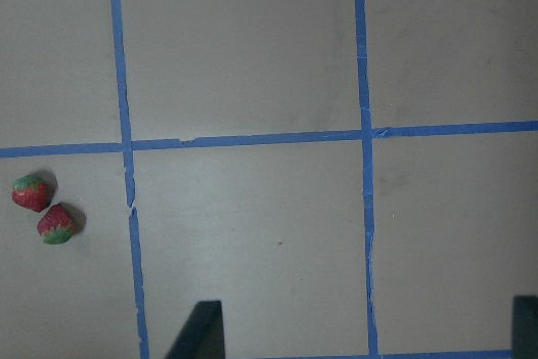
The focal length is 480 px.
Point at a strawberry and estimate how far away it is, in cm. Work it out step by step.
Location: (33, 193)
Edge pixels: (26, 208), (37, 176)
Span in pixels = √((37 - 26)² + (208 - 176)²) = 34 px
Actual span ≈ 3.3 cm
Depth = focal length · actual span / span in pixels = 480 · 3.3 / 34 = 46.6 cm
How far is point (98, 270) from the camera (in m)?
0.496
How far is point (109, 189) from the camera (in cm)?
48.8
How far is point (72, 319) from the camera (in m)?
0.502
